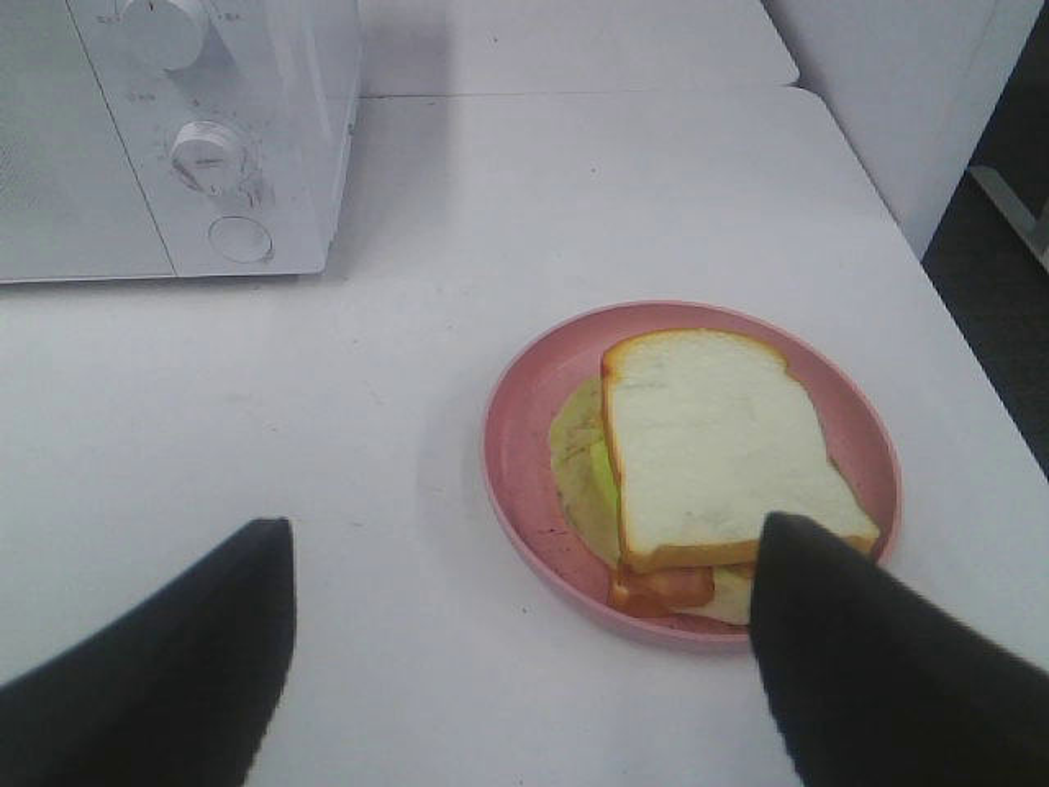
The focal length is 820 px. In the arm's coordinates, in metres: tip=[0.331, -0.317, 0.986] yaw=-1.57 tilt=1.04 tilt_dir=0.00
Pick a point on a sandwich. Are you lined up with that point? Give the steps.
Sandwich: pixel (713, 441)
Where the gripper would land if lowered vertically: below the image
Gap right in the image ≈ 0.099 m
Gap up in the image ≈ 0.164 m
Image right, in the arm's axes = (cos(yaw), sin(yaw)) = (cos(-1.57), sin(-1.57)) = (0.001, -1.000)
Image up, in the arm's axes = (-sin(yaw), cos(yaw)) = (1.000, 0.001)
Move = gap right × image right + gap up × image up = 0.099 × (0.001, -1.000) + 0.164 × (1.000, 0.001) = (0.164, -0.099) m
Target = tip + move = (0.331, -0.317) + (0.164, -0.099) = (0.495, -0.416) m
Distance to move = √(0.164² + (-0.099)²) = 0.192 m
Lined up (within 0.02 m)? 0.192 ≥ 0.02, so no
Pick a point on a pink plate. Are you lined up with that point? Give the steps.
Pink plate: pixel (522, 491)
Where the gripper would land if lowered vertically: below the image
Gap right in the image ≈ 0.010 m
Gap up in the image ≈ 0.164 m
Image right, in the arm's axes = (cos(yaw), sin(yaw)) = (cos(-1.57), sin(-1.57)) = (0.001, -1.000)
Image up, in the arm's axes = (-sin(yaw), cos(yaw)) = (1.000, 0.001)
Move = gap right × image right + gap up × image up = 0.010 × (0.001, -1.000) + 0.164 × (1.000, 0.001) = (0.164, -0.010) m
Target = tip + move = (0.331, -0.317) + (0.164, -0.010) = (0.495, -0.327) m
Distance to move = √(0.164² + (-0.010)²) = 0.164 m
Lined up (within 0.02 m)? 0.164 ≥ 0.02, so no
